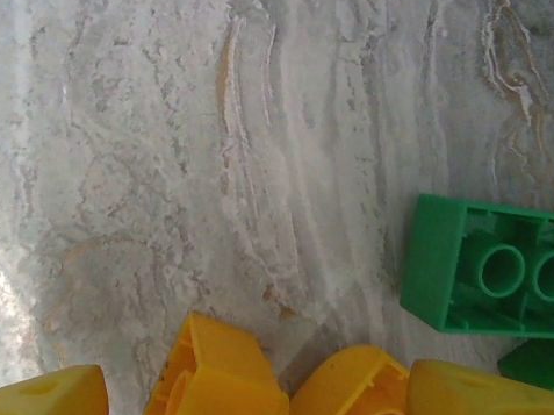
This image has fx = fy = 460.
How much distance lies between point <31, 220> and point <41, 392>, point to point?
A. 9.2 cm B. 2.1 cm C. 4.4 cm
C
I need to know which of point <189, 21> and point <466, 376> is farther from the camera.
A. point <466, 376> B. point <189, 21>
B
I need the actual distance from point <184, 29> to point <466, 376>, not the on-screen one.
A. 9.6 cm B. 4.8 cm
A
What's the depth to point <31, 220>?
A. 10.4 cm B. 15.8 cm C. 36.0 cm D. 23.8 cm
A
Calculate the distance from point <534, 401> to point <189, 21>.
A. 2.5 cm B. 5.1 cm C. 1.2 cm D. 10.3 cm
D
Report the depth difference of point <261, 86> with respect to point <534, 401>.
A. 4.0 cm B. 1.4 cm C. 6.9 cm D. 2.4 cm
A
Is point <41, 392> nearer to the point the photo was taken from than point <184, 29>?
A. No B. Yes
B
